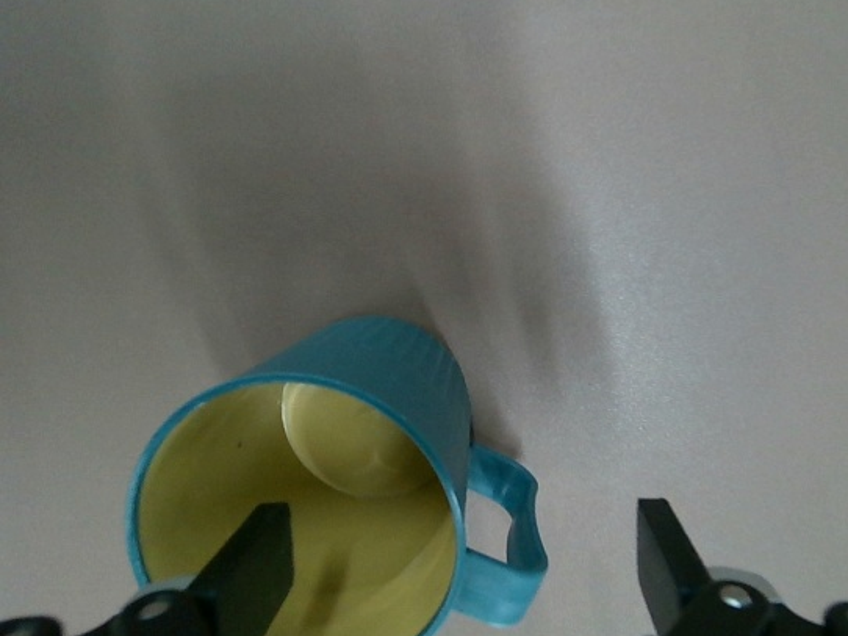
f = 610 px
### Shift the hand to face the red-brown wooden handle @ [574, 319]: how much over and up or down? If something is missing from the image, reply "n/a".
n/a

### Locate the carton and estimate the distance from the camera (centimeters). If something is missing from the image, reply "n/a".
n/a

